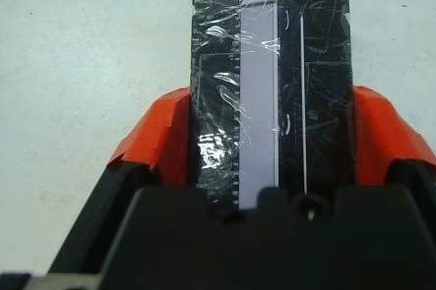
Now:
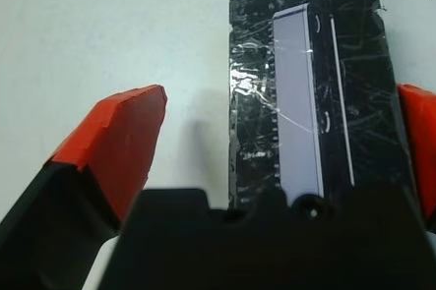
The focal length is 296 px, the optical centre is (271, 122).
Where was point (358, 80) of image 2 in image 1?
moved
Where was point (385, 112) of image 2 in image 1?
moved
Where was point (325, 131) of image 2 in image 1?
moved
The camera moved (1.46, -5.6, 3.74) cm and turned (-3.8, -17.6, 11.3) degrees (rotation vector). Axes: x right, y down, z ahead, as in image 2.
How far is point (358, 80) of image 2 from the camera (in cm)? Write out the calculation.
In image 1: it moved, so can't triangulate
Depth ≈ 10.4 cm
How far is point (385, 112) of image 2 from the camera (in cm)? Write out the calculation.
In image 1: it moved, so can't triangulate
Depth ≈ 10.0 cm
